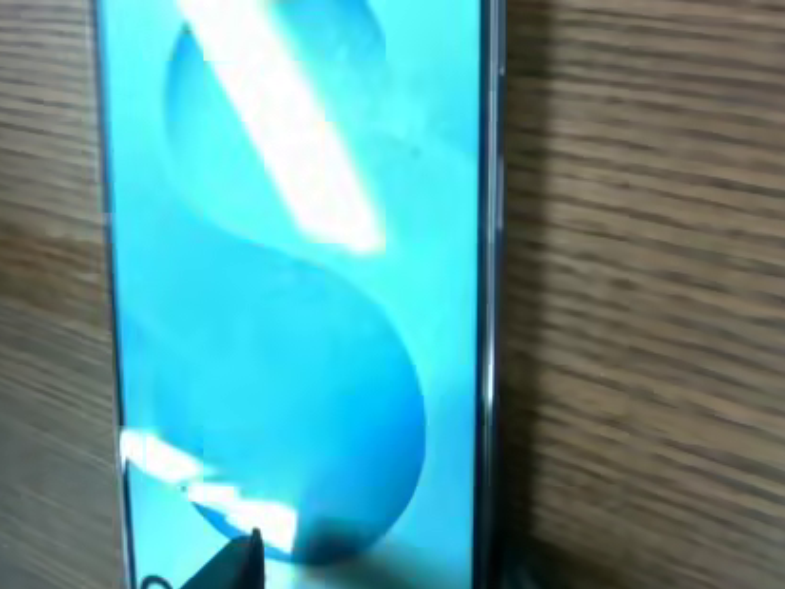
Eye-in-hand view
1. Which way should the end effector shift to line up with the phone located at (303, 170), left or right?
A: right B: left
B
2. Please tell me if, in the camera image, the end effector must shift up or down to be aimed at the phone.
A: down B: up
B
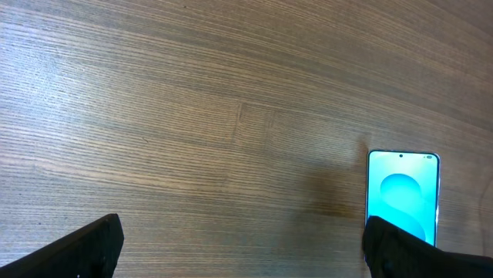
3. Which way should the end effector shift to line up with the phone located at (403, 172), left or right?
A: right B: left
A
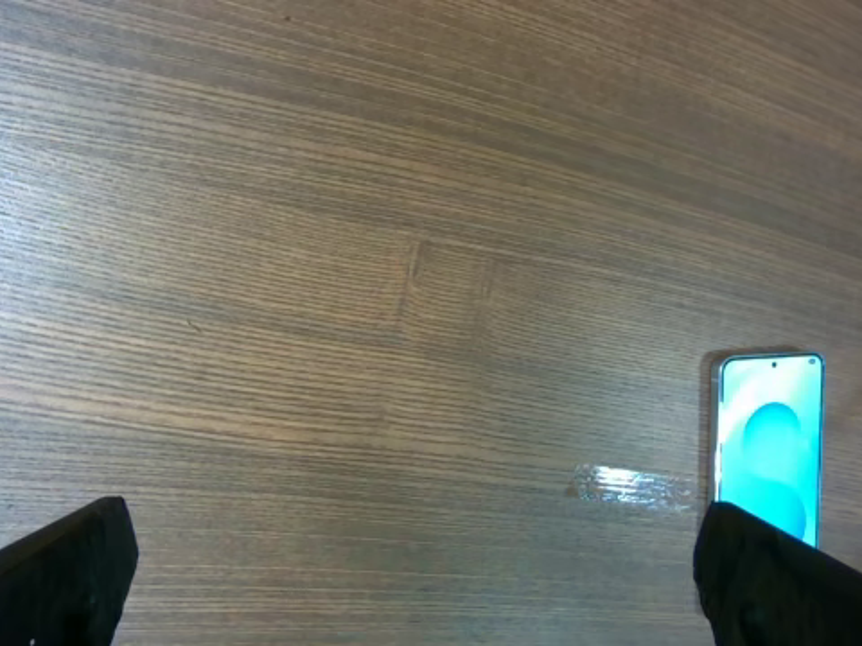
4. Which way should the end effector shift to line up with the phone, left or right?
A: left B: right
B
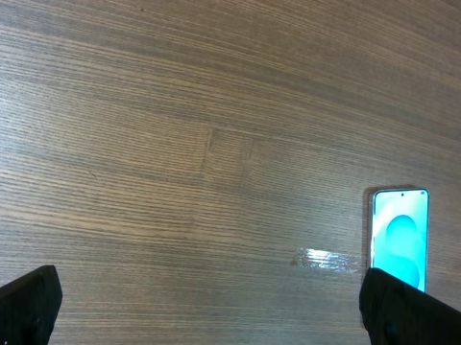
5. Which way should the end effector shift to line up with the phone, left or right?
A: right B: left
A
